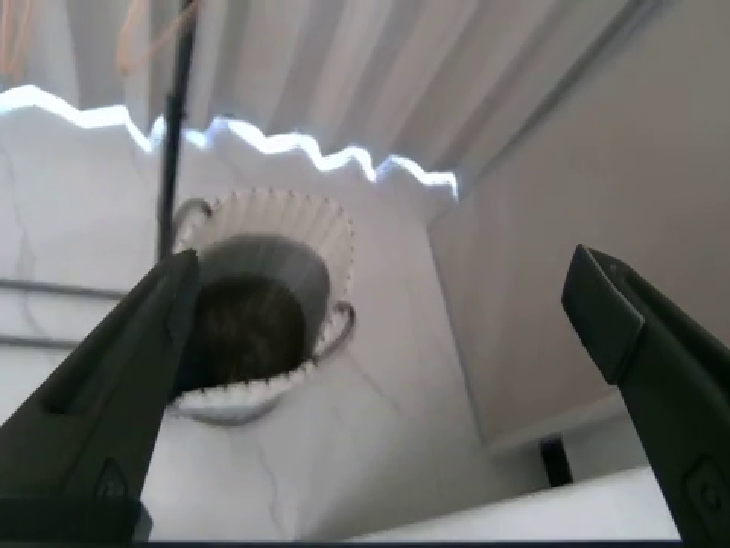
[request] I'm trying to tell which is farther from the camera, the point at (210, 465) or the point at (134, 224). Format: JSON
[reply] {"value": "point at (134, 224)"}
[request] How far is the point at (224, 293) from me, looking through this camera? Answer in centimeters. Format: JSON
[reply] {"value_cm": 118.5}
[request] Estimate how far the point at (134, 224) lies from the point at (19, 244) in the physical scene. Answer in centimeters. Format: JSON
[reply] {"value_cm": 27.9}
